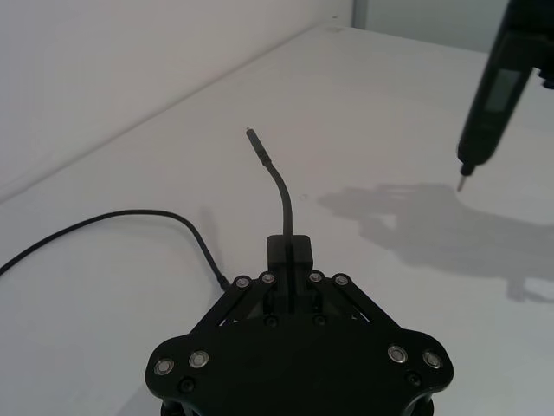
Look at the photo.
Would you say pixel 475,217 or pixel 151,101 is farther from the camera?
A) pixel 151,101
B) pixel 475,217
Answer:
A)
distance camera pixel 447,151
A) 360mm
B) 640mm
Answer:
A)
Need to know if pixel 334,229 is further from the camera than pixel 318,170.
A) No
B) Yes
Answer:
A)
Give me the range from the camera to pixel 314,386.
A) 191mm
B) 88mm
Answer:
B)
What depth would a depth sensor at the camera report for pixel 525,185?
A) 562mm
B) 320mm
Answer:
B)
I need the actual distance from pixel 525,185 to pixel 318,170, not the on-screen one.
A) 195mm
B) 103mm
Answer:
A)
